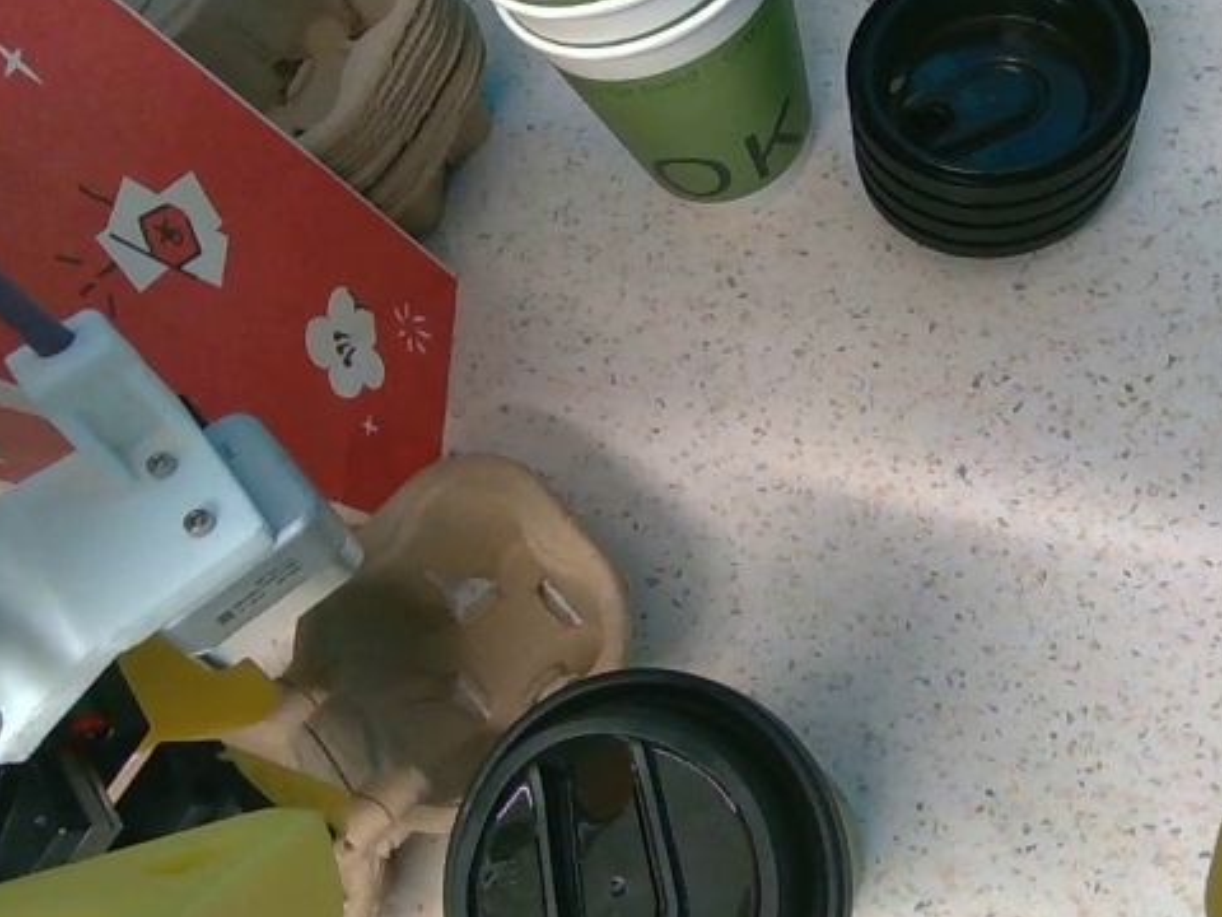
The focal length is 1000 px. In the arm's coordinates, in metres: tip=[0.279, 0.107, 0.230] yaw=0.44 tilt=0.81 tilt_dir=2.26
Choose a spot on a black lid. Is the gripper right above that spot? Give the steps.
Black lid: at (653, 859)
Spot straight below the gripper: (951, 828)
Gap right in the picture ≈ -0.050 m
Gap up in the picture ≈ -0.004 m
Picture right, in the arm's axes = (cos(yaw), sin(yaw)) = (cos(0.44), sin(0.44)) = (0.905, 0.426)
Picture up, in the arm's axes = (-sin(yaw), cos(yaw)) = (-0.426, 0.905)
Move = gap right × picture right + gap up × picture up = -0.050 × (0.905, 0.426) + (-0.004) × (-0.426, 0.905) = (-0.044, -0.025) m
Target = tip + move = (0.279, 0.107) + (-0.044, -0.025) = (0.235, 0.082) m
Length of the move = √((-0.044)² + (-0.025)²) = 0.051 m
Lined up (within 0.02 m)? 0.051 ≥ 0.02, so no
